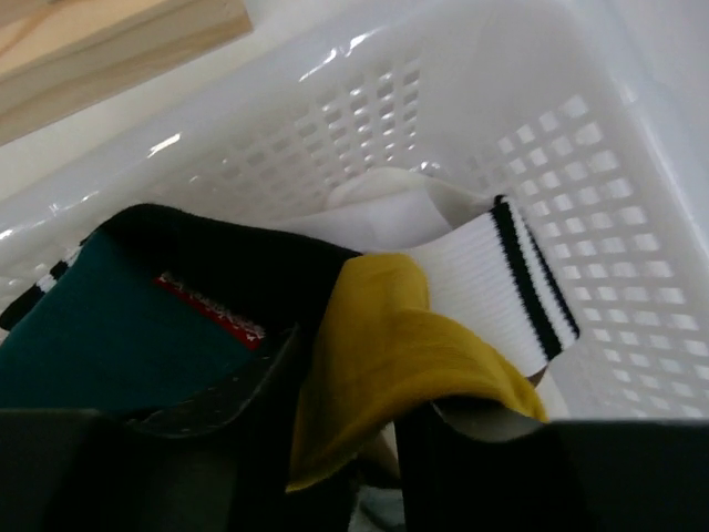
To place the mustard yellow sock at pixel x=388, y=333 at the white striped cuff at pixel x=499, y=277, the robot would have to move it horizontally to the right in the image.
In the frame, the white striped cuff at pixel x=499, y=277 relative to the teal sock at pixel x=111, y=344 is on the right.
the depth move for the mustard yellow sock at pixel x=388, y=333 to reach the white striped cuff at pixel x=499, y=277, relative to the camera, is farther
